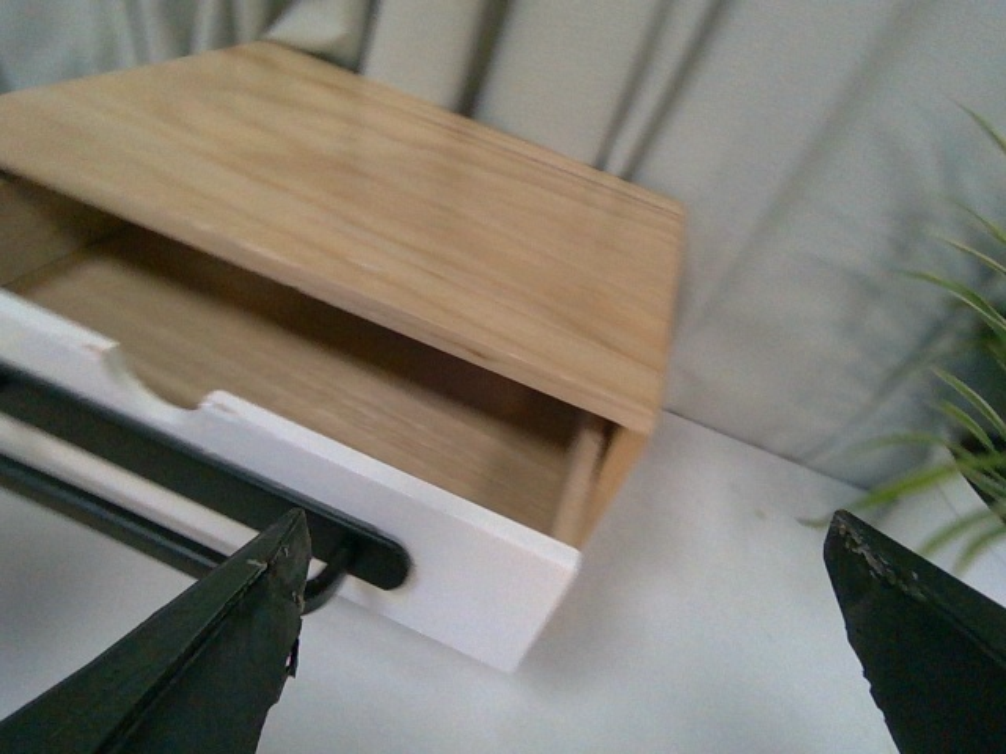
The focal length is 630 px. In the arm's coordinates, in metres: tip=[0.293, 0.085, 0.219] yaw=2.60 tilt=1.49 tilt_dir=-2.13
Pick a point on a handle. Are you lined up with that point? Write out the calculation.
Handle: pixel (189, 487)
Going straight down, the gripper lands at: (454, 747)
Gap right in the image ≈ -0.101 m
Gap up in the image ≈ 0.102 m
Image right, in the arm's axes = (cos(yaw), sin(yaw)) = (cos(2.60), sin(2.60)) = (-0.857, 0.516)
Image up, in the arm's axes = (-sin(yaw), cos(yaw)) = (-0.516, -0.857)
Move = gap right × image right + gap up × image up = -0.101 × (-0.857, 0.516) + 0.102 × (-0.516, -0.857) = (0.034, -0.140) m
Target = tip + move = (0.293, 0.085) + (0.034, -0.140) = (0.327, -0.055) m
Length of the move = √(0.034² + (-0.140)²) = 0.144 m
Lined up (within 0.02 m)? 0.144 ≥ 0.02, so no
